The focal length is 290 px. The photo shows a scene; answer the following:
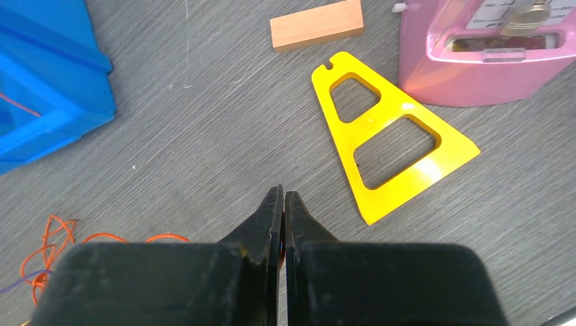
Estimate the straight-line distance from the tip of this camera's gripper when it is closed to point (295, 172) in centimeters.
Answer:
10.5

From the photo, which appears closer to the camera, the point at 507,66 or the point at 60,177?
the point at 507,66

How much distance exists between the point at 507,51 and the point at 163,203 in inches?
11.34

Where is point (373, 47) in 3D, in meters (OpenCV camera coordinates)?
(0.070, -0.096, 0.242)

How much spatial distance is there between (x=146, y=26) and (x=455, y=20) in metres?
0.28

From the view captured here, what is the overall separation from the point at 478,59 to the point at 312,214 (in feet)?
0.52

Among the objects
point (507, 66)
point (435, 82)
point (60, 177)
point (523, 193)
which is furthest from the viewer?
point (60, 177)

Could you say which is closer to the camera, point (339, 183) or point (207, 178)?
point (339, 183)

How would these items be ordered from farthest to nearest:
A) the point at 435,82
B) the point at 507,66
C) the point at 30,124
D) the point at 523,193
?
1. the point at 30,124
2. the point at 523,193
3. the point at 435,82
4. the point at 507,66

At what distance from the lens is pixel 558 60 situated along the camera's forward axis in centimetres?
16.1

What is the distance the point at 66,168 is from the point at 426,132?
35.3 centimetres

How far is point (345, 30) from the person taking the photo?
236mm

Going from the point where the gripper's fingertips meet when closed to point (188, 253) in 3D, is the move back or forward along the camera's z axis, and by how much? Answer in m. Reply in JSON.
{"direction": "back", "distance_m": 0.115}

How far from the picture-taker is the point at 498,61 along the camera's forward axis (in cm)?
16.4

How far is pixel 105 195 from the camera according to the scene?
0.29 metres

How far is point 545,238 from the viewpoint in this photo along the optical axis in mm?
212

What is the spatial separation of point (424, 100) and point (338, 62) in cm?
7.2

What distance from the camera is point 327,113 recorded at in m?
0.23

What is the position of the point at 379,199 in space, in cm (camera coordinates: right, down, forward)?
(6.8, 2.7, 22.3)

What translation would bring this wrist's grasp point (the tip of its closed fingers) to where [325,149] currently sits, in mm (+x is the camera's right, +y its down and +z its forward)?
(33, -29, 99)

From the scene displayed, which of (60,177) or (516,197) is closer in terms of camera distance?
(516,197)

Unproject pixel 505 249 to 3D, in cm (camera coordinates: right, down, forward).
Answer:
(16.1, 6.4, 21.7)

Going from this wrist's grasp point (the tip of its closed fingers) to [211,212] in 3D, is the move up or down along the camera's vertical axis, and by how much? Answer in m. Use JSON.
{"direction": "down", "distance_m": 0.027}

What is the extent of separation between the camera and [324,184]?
0.25 meters

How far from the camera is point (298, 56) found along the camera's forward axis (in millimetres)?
256

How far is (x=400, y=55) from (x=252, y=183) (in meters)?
0.16

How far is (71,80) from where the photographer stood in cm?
24.2
